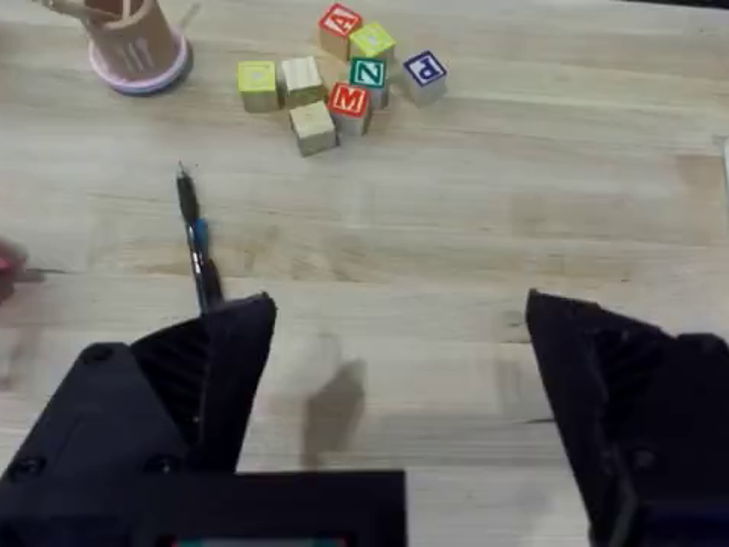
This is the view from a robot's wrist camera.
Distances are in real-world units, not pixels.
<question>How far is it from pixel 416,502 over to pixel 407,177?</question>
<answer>about 25.8cm</answer>
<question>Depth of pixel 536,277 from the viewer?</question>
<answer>about 45.0cm</answer>
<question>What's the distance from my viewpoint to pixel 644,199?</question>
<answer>about 47.8cm</answer>
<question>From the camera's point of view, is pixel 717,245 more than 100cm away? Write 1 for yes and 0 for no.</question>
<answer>0</answer>
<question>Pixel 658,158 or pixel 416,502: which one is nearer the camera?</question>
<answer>pixel 416,502</answer>
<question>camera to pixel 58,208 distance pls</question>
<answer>about 45.3cm</answer>
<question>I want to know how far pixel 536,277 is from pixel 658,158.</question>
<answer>about 17.2cm</answer>
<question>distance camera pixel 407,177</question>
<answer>about 47.5cm</answer>
